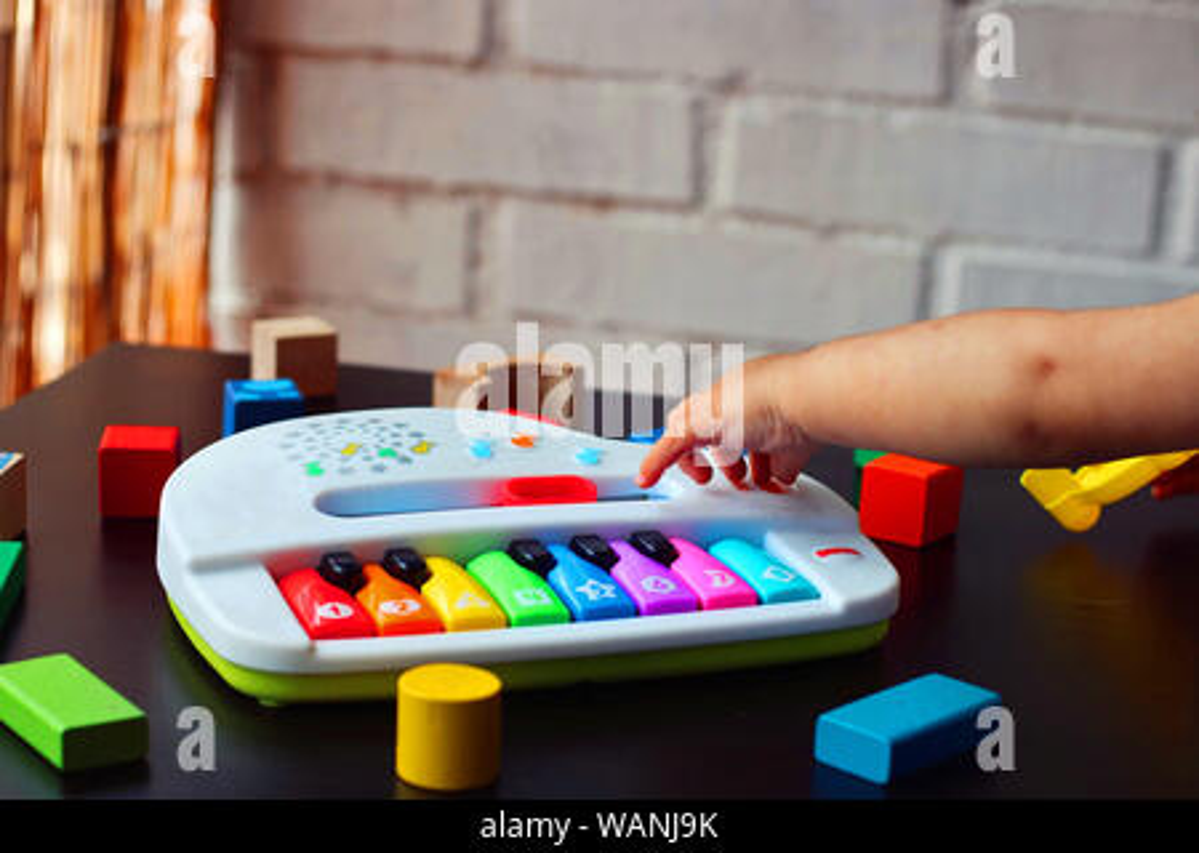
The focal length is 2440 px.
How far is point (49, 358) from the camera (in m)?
1.49
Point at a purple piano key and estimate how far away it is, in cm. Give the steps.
Pixel: (648, 582)
Opposite edges: (611, 545), (688, 611)
Apparent size = √((688 − 611)² + (611 − 545)²) = 101 px
True size ≈ 3.7 cm
Depth = focal length × true size / apparent size = 2440 × 3.7 / 101 = 89.4 cm
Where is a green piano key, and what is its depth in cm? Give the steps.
Pixel: (518, 590)
Opposite edges: (475, 558), (560, 622)
Apparent size = √((560 − 475)² + (622 − 558)²) = 106 px
True size ≈ 3.8 cm
Depth = focal length × true size / apparent size = 2440 × 3.8 / 106 = 87.5 cm
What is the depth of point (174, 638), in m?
0.89
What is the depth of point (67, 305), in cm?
150.5
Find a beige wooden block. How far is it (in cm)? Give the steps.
Pixel: (512, 387)
Opposite edges: (435, 385), (576, 387)
Apparent size = √((576 − 435)² + (387 − 385)²) = 141 px
True size ≈ 6.8 cm
Depth = focal length × true size / apparent size = 2440 × 6.8 / 141 = 117.7 cm
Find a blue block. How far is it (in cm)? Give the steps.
Pixel: (901, 729)
Opposite edges: (816, 753), (997, 699)
Apparent size = √((997 − 816)² + (753 − 699)²) = 189 px
True size ≈ 6.2 cm
Depth = focal length × true size / apparent size = 2440 × 6.2 / 189 = 80.0 cm
